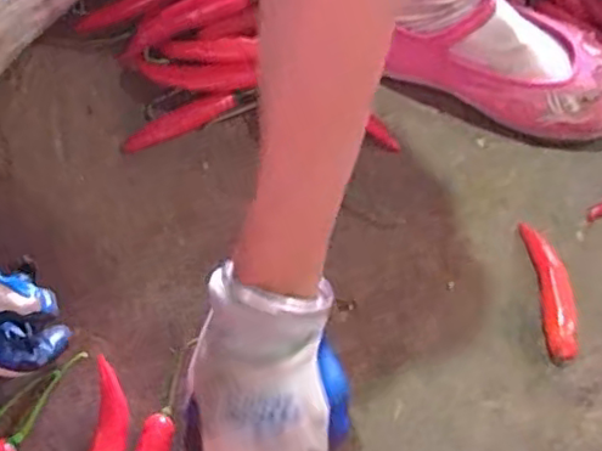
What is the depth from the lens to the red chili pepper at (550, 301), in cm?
47.8
